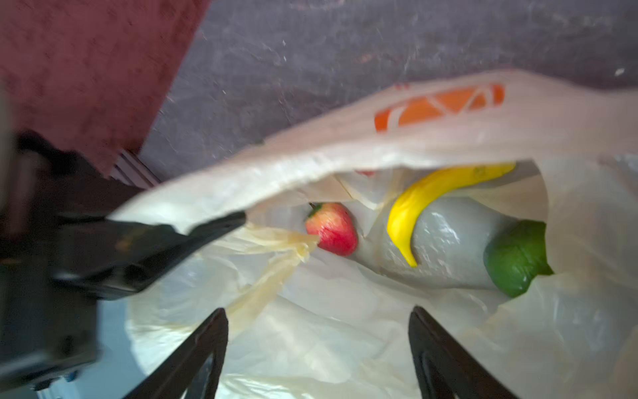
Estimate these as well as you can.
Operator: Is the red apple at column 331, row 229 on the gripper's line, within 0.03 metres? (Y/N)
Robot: N
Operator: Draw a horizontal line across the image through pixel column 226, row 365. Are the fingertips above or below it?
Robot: above
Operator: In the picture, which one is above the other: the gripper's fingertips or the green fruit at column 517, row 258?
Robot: the green fruit at column 517, row 258
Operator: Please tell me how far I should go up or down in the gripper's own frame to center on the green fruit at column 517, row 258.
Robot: 5.8 centimetres down
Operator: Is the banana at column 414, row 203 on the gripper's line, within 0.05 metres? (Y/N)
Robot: N
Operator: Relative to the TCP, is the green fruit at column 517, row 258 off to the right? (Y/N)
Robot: Y
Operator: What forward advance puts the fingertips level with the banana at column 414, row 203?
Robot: 16.2 centimetres
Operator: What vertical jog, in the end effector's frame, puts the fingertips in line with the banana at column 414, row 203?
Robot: 3.8 centimetres down
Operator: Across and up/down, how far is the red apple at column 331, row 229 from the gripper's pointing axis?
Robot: 2.4 centimetres right, 7.8 centimetres down
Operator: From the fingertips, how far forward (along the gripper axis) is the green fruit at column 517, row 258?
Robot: 9.8 centimetres
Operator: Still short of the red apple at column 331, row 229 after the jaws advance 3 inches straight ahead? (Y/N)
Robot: Y
